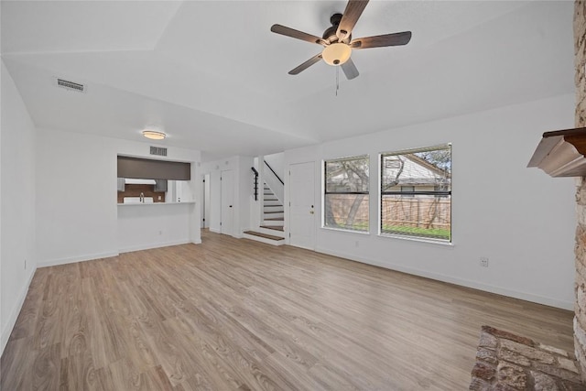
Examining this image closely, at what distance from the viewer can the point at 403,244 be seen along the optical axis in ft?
13.3

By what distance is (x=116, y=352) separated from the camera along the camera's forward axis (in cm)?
196

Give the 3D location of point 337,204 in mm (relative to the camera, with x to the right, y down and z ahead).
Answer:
(980, 202, 5227)

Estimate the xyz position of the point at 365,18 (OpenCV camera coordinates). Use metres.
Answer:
(0.64, -1.55, 2.07)

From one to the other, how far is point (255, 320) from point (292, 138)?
3525 mm

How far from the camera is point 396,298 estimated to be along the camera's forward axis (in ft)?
9.96

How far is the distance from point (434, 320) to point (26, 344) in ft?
12.5

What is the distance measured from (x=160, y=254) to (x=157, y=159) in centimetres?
228

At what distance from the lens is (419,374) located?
5.73ft

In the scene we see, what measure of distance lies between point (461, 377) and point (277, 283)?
231cm

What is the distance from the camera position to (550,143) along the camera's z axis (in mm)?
1112

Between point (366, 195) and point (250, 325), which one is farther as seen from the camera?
point (366, 195)

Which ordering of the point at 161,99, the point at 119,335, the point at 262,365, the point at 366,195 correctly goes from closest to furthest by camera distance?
1. the point at 262,365
2. the point at 119,335
3. the point at 161,99
4. the point at 366,195

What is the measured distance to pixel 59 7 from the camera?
5.37ft

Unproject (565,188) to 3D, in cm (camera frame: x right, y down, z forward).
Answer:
(316, -9, 275)

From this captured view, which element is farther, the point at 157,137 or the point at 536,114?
the point at 157,137

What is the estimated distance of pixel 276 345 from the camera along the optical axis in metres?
2.06

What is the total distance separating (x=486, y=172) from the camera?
3.26 meters

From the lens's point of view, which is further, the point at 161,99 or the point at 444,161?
the point at 444,161

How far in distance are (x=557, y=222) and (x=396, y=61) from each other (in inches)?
106

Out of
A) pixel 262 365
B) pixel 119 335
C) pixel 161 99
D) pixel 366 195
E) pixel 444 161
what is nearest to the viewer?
pixel 262 365

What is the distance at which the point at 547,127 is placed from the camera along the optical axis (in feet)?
9.34

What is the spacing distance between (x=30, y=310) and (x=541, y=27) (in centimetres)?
593
